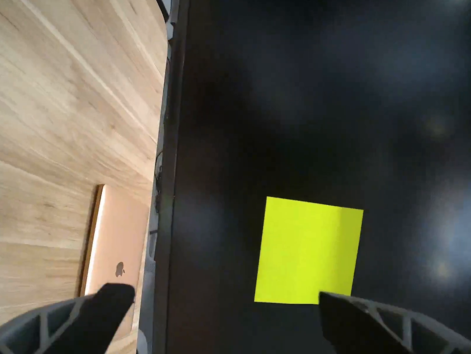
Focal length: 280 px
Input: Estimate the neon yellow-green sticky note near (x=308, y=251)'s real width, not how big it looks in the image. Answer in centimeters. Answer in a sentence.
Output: The width of the neon yellow-green sticky note near (x=308, y=251) is 7.4 centimeters.
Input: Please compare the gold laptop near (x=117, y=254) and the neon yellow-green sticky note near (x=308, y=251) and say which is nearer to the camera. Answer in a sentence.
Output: Looking at the gold laptop near (x=117, y=254) and the neon yellow-green sticky note near (x=308, y=251), what sits nearer the lens is the neon yellow-green sticky note.
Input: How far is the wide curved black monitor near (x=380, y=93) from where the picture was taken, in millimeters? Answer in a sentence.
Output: Relative to the camera, the wide curved black monitor near (x=380, y=93) sits at a depth of 206 millimeters.
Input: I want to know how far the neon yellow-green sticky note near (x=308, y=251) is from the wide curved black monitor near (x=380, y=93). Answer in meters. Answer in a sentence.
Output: The neon yellow-green sticky note near (x=308, y=251) and the wide curved black monitor near (x=380, y=93) are 0.133 meters apart.
